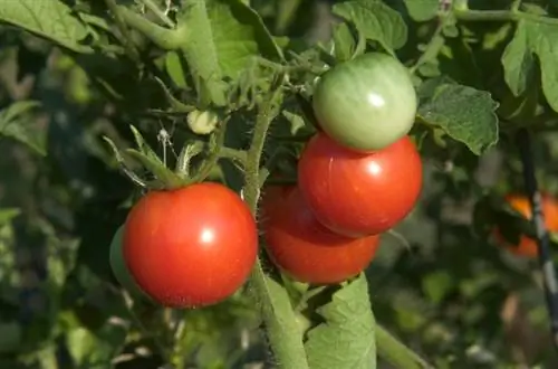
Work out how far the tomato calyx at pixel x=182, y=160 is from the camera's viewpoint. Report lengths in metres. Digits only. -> 0.801
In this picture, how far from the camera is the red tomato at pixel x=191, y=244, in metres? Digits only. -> 0.795
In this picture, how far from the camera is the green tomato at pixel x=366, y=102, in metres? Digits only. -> 0.774
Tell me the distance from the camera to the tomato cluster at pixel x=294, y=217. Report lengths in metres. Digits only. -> 0.853
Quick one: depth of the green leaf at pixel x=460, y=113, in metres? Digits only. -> 0.803
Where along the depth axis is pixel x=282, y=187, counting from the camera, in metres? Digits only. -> 0.863
